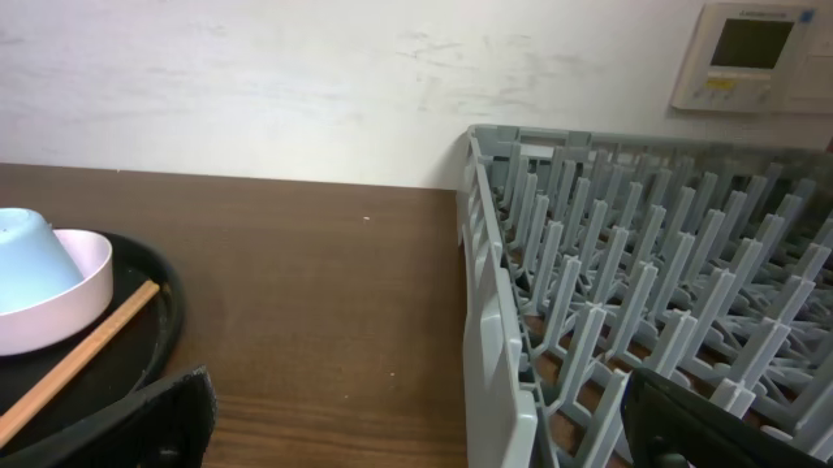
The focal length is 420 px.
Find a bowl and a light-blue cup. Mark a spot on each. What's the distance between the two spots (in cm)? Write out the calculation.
Bowl: pixel (35, 325), depth ≈ 29.4 cm
Light-blue cup: pixel (39, 271), depth ≈ 30.0 cm
Gap in the image plane ≈ 3.8 cm
Depth gap = 30.0 − 29.4 = 0.6 cm
Straight-line distance = √(gap in the image plane² + depth gap²) = √(3.8² + 0.6²) = 3.8 cm
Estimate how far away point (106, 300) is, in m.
0.331
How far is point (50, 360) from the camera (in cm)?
30.9
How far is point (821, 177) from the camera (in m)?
0.509
